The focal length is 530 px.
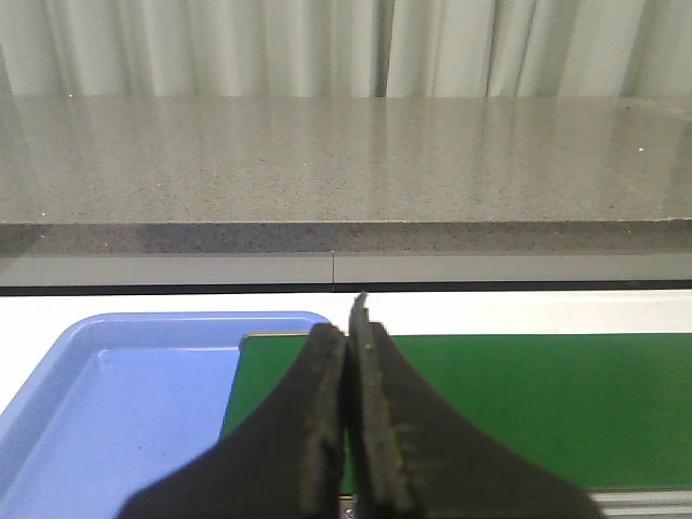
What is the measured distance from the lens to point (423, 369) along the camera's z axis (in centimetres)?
41.5

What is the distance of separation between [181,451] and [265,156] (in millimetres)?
474

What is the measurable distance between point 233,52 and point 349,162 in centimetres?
48.1

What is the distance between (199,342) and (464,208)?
13.01 inches

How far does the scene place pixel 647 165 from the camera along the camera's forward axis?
748 mm

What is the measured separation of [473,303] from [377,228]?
0.143 meters

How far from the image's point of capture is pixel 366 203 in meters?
0.635

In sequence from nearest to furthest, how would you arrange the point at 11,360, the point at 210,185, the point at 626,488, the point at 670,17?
the point at 626,488 < the point at 11,360 < the point at 210,185 < the point at 670,17

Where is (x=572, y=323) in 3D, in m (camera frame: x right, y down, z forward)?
(0.245, 0.096, 0.580)

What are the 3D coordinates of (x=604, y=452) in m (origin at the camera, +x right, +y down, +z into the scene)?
(0.165, 0.139, 0.342)

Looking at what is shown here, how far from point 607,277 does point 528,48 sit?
2.151 ft

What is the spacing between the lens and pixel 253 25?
3.577 ft

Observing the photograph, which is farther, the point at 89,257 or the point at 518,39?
the point at 518,39

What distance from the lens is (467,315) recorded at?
59.6 cm

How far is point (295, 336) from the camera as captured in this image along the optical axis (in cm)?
44.7

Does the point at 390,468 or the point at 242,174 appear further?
the point at 242,174

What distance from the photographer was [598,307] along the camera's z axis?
0.607 m

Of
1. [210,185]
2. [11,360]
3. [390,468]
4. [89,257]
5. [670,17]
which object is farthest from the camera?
[670,17]

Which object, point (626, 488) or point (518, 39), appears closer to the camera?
point (626, 488)

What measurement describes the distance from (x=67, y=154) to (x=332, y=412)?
0.834 m

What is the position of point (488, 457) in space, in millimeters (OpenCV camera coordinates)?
(17, 27, 65)

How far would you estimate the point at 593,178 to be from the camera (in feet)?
2.304

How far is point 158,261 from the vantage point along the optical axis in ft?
2.007
